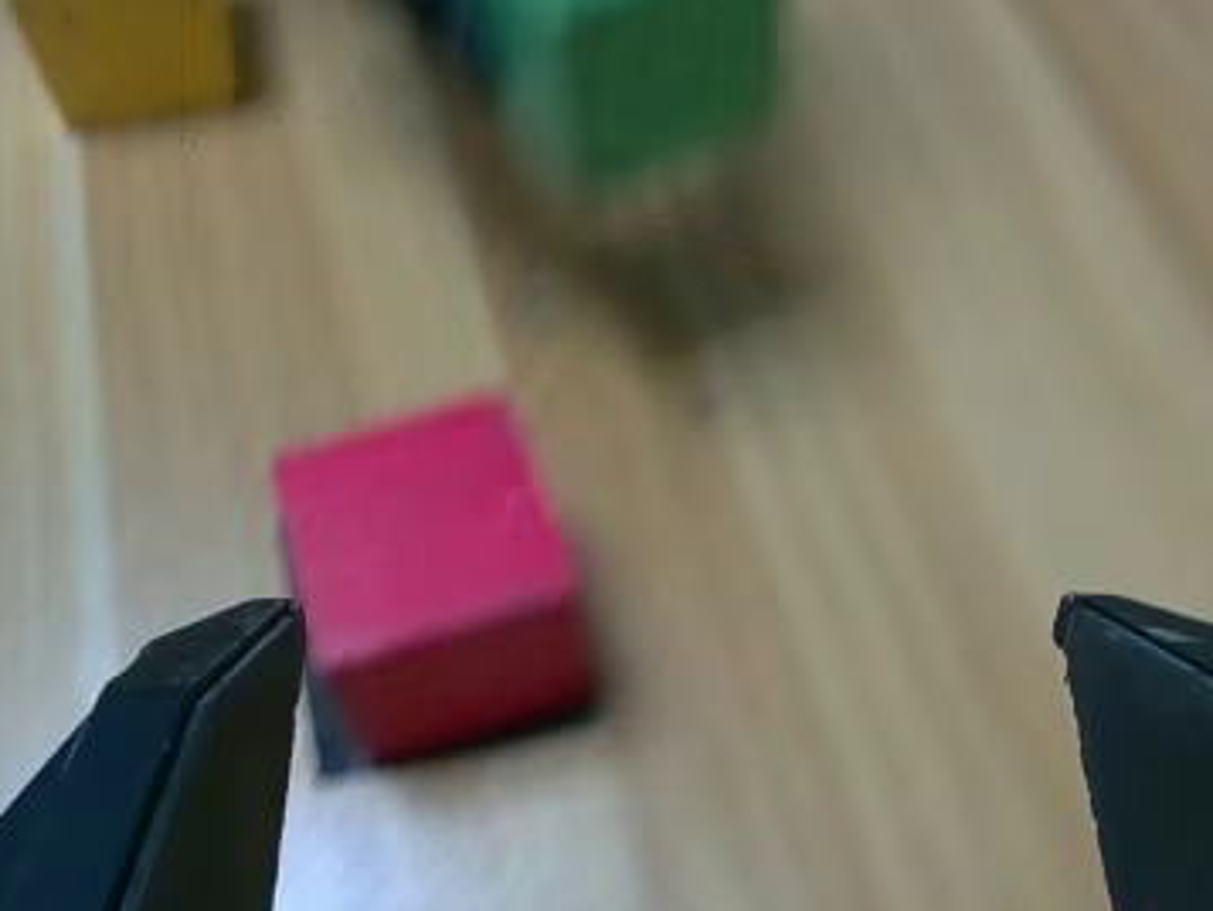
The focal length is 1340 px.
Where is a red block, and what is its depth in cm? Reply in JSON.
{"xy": [429, 552], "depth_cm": 20.0}
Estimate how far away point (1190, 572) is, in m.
0.236
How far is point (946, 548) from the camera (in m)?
0.240
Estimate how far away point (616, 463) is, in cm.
25.2
